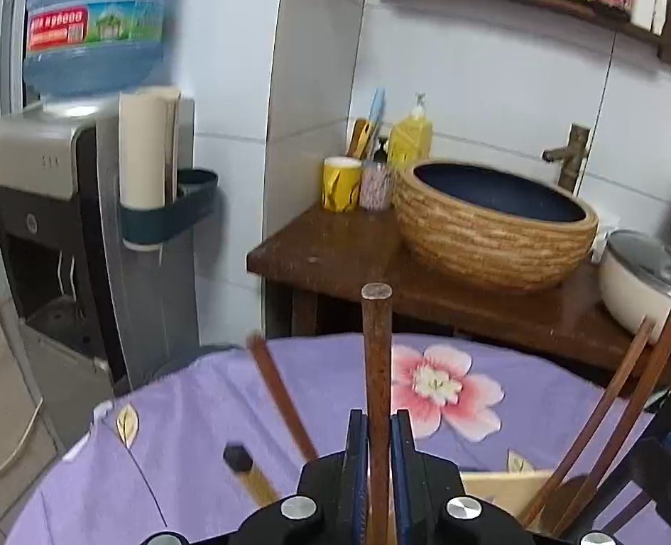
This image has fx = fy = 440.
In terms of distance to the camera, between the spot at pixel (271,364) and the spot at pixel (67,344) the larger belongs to the spot at pixel (67,344).
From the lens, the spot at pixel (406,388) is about 46.5 cm away.
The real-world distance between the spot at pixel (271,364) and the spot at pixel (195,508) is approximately 23.7 cm.
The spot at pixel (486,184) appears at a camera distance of 90.6 cm.
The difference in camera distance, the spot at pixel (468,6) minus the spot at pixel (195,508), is 52.5 cm.
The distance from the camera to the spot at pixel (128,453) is 34.9 cm.
